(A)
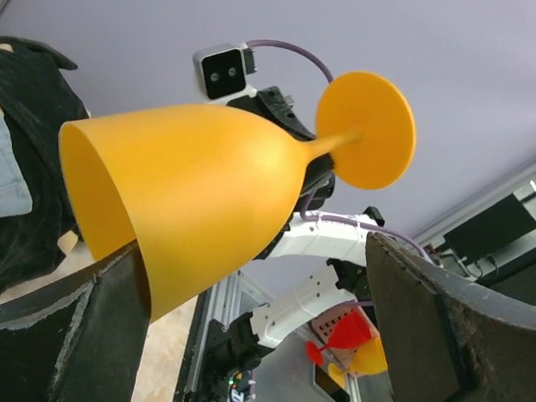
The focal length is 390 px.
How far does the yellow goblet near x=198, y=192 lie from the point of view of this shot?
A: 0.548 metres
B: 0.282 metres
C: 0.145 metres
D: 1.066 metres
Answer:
C
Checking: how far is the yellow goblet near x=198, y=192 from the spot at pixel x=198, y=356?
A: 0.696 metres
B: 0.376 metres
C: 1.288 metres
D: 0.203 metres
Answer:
A
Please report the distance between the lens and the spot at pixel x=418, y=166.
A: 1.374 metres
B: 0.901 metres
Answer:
B
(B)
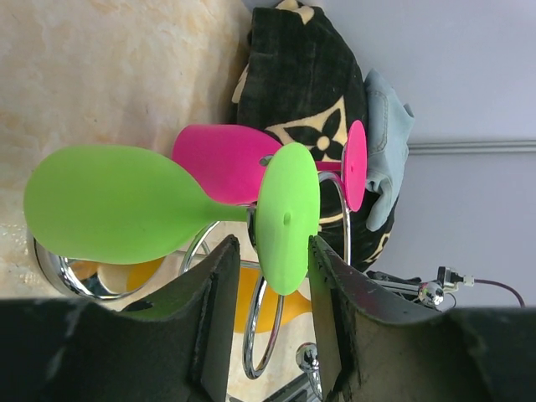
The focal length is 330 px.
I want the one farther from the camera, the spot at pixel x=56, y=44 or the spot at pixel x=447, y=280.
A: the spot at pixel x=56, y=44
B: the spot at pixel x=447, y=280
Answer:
B
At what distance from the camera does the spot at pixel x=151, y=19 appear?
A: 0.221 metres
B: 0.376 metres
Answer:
B
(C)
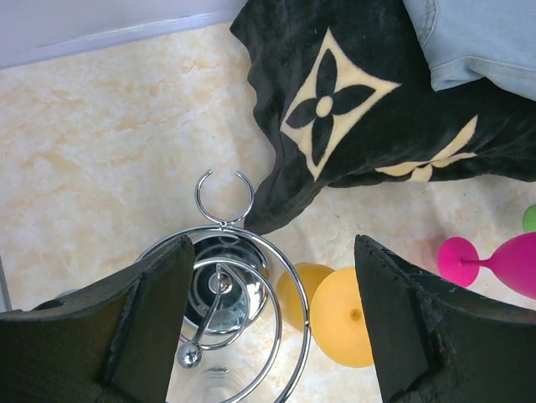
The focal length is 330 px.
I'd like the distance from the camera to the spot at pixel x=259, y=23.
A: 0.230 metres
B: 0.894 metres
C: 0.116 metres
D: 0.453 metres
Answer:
D
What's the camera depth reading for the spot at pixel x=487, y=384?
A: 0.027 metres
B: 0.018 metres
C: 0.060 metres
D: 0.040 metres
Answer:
C
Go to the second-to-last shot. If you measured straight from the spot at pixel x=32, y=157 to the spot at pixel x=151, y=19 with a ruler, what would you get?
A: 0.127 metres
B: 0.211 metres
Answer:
B
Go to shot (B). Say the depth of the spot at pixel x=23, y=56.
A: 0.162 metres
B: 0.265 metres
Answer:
B
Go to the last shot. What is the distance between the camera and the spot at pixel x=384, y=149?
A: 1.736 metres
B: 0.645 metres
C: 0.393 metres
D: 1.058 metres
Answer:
C
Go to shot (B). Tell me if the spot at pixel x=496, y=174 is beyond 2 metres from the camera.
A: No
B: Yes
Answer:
A
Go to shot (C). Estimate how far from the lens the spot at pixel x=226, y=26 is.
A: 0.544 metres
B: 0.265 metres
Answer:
A
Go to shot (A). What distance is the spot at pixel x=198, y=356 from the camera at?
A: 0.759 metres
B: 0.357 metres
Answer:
A
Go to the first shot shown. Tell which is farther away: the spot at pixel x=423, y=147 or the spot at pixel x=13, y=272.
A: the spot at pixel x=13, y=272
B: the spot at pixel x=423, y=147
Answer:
B
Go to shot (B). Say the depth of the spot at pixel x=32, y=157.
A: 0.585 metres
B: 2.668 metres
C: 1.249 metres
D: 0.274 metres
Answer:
D
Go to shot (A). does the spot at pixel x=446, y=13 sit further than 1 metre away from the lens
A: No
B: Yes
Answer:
A
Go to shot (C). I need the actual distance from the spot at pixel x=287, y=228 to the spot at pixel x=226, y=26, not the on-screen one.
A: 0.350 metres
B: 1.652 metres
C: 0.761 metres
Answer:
A
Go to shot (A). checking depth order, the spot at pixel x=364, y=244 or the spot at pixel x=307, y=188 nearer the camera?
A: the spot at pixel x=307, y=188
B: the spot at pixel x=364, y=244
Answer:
A
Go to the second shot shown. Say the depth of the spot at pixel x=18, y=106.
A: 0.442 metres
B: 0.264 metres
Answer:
B
